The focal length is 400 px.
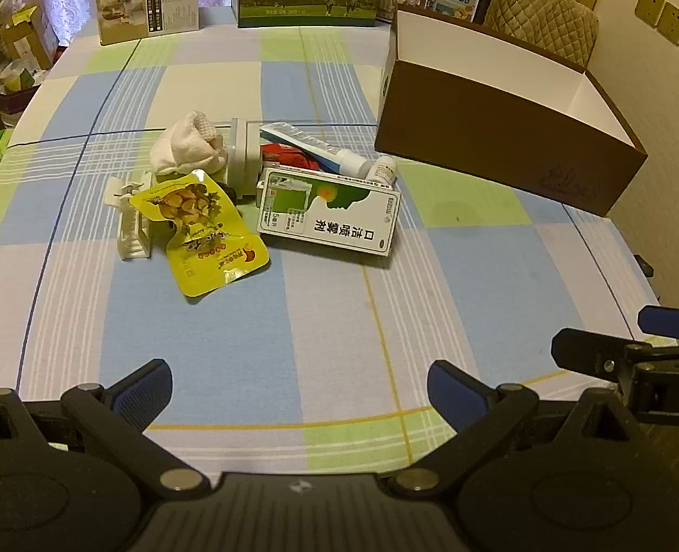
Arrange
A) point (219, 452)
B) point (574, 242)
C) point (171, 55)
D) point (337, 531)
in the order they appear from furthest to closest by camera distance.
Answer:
point (171, 55)
point (574, 242)
point (219, 452)
point (337, 531)

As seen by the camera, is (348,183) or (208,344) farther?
(348,183)

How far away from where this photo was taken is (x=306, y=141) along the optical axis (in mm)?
427

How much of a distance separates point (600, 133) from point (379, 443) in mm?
422

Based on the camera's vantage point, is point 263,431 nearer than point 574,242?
Yes

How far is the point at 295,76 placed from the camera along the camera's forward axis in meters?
0.55

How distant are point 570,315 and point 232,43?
2.110 ft

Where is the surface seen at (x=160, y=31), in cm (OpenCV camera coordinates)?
(-31.0, -43.7, 57.2)

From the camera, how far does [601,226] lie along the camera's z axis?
0.48 m

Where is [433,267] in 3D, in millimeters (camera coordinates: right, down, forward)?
(90, -8, 380)

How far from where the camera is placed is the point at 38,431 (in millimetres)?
61

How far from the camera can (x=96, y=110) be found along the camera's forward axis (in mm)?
441

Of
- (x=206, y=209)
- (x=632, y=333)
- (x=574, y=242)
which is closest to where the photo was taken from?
(x=206, y=209)

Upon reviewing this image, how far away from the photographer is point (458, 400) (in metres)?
0.12

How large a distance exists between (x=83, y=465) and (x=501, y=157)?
502 millimetres

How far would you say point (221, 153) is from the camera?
34.7cm

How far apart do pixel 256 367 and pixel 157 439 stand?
9.3cm

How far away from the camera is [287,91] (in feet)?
1.70

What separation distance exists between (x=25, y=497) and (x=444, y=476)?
71 millimetres

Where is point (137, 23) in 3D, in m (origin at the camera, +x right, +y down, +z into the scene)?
(-0.339, -0.439, 0.534)

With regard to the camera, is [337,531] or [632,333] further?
[632,333]

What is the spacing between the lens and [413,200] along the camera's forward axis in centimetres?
42.8

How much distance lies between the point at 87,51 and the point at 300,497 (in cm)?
77.8
